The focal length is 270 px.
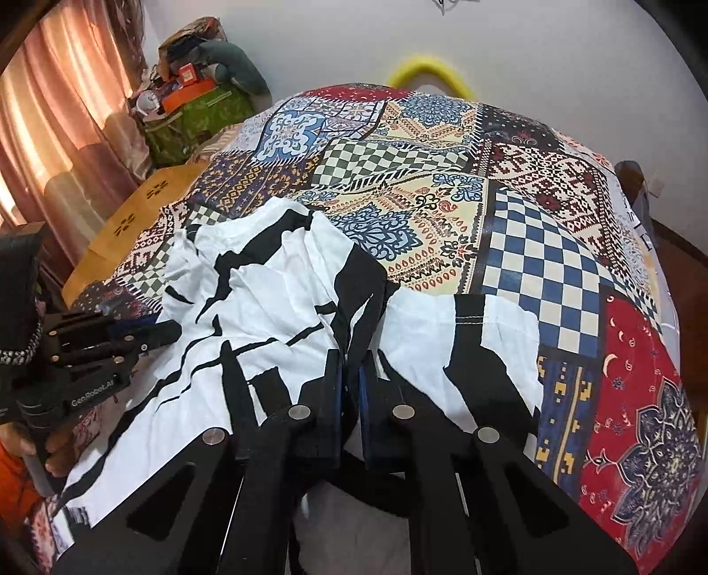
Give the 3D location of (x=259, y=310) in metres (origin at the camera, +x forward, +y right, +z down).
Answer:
(0.136, -0.045, 0.009)

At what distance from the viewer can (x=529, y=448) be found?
3.02 inches

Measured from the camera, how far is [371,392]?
0.283 feet

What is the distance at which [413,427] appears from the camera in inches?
2.65

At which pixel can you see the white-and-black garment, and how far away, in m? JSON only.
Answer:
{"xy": [283, 292], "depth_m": 0.134}

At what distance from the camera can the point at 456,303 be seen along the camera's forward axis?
0.392 ft

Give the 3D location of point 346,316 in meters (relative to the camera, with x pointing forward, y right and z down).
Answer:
(0.121, 0.000, 0.010)

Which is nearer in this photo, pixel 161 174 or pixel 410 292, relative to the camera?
pixel 410 292

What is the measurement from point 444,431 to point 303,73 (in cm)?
153.5

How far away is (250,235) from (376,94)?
482 millimetres

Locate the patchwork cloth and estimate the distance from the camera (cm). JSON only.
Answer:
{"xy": [544, 266], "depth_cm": 14.4}

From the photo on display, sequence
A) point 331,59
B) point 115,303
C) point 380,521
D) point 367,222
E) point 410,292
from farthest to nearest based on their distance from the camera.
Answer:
point 331,59 > point 115,303 > point 367,222 > point 410,292 > point 380,521

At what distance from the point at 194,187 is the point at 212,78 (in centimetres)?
117.2

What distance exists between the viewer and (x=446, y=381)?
0.334ft

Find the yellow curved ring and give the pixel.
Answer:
(427,73)

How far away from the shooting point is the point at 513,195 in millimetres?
195

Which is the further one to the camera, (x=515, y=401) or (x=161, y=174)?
(x=161, y=174)

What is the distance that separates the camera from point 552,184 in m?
0.26

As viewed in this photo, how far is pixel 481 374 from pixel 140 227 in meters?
0.69

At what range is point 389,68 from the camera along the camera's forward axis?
2.953 ft
